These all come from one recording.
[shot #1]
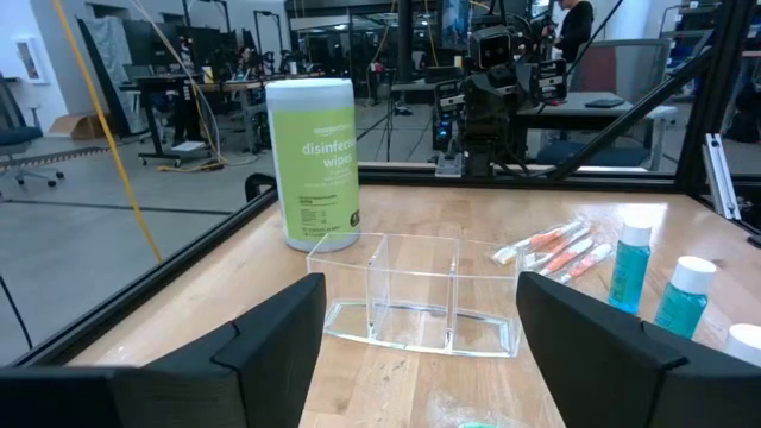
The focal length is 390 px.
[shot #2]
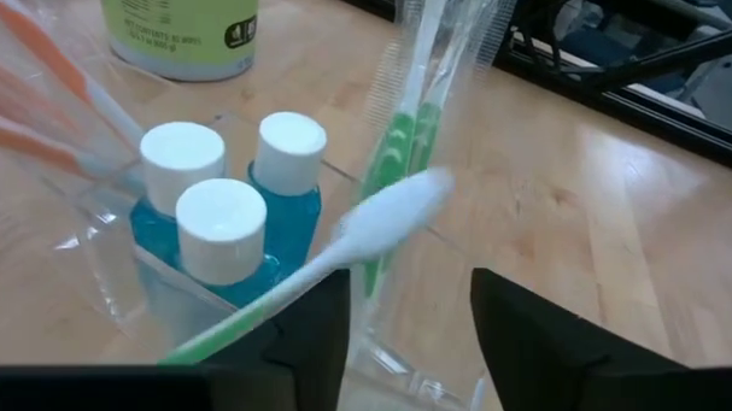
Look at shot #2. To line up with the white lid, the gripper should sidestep left.
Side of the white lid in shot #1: right.
